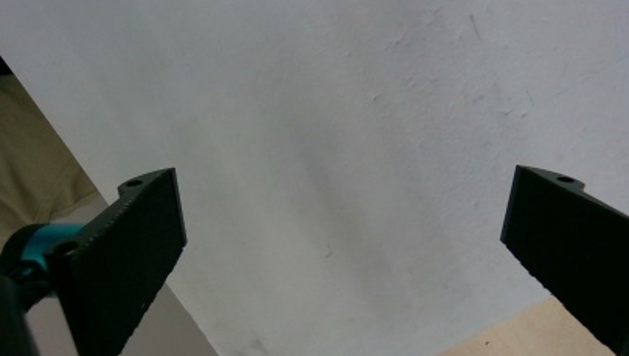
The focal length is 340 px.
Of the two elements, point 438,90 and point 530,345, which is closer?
point 438,90

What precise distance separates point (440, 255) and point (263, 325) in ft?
0.40

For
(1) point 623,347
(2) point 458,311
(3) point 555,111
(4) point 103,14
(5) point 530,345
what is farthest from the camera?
(5) point 530,345

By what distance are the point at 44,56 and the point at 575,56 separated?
0.30 m

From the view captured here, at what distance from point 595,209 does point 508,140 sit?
148 millimetres

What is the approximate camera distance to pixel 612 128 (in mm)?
206

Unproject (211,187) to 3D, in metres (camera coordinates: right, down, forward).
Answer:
(-0.061, 0.006, 0.201)

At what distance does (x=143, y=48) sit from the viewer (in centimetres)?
18.5

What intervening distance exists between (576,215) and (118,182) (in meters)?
0.21

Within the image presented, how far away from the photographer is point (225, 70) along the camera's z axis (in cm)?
18.9

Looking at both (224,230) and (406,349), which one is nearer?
(224,230)

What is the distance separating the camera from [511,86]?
19.8 centimetres

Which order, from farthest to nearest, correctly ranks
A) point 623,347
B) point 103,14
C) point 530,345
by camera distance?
point 530,345 > point 103,14 > point 623,347

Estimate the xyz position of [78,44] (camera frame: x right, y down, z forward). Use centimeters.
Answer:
(-13.0, -7.4, 18.3)

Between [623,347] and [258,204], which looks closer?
[623,347]

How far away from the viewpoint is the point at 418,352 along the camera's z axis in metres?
0.23

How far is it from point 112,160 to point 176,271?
0.252 feet

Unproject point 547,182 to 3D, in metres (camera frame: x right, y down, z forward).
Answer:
(0.057, 0.001, 0.083)

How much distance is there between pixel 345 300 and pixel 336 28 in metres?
0.17

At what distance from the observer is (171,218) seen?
9.6 centimetres

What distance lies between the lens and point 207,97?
0.627 ft

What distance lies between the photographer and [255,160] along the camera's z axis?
199 millimetres

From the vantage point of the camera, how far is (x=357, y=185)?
205 millimetres
